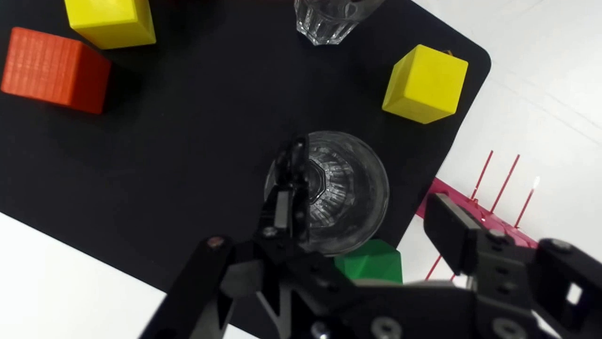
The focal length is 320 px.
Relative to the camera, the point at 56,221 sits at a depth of 29.3 cm.
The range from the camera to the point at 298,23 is 30.6 cm.
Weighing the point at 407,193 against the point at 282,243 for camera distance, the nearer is the point at 282,243.
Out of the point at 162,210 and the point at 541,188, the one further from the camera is the point at 541,188.
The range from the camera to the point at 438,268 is 34.1 cm.
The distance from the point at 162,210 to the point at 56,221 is 9.2 cm.
